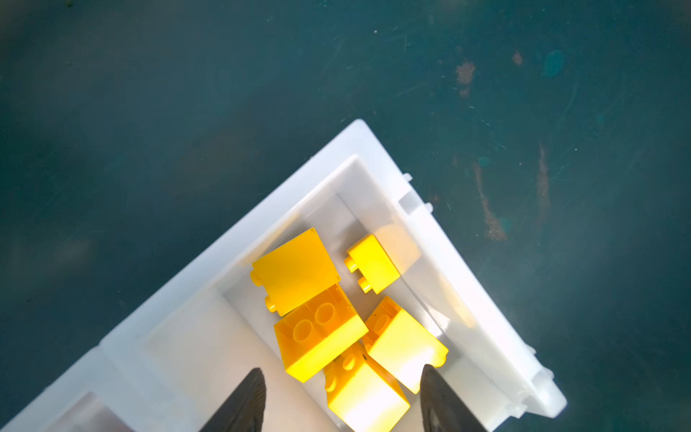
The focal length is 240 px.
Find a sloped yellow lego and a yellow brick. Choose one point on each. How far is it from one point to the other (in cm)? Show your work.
Sloped yellow lego: at (368, 258), depth ≈ 15.4 cm
Yellow brick: at (322, 327), depth ≈ 14.0 cm
Difference in the image plane ≈ 4.5 cm
Depth difference = 15.4 - 14.0 = 1.4 cm
Total distance = √(difference in the image plane² + depth difference²) = √(4.5² + 1.4²) = 4.7 cm
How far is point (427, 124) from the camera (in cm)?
16.9
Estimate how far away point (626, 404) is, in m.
0.193
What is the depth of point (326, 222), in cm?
16.5
